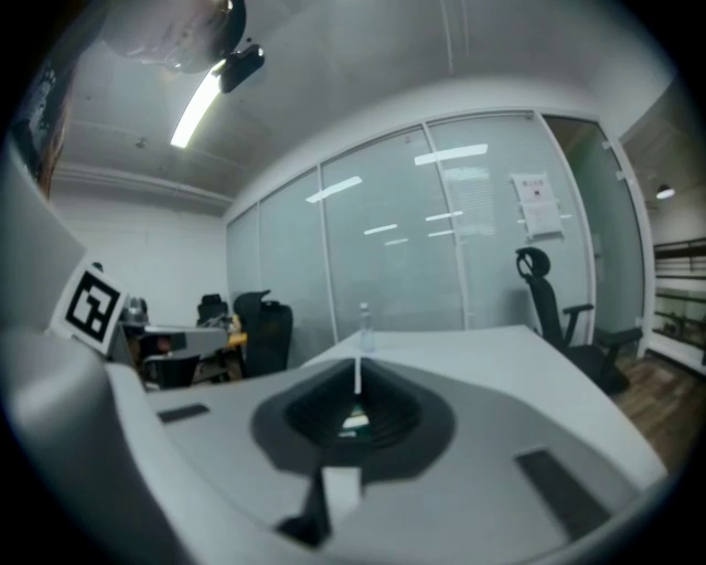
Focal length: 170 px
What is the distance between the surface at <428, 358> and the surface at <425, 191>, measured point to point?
1.133m
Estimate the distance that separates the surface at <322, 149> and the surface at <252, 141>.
1.596m
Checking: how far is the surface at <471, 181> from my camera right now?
0.965m
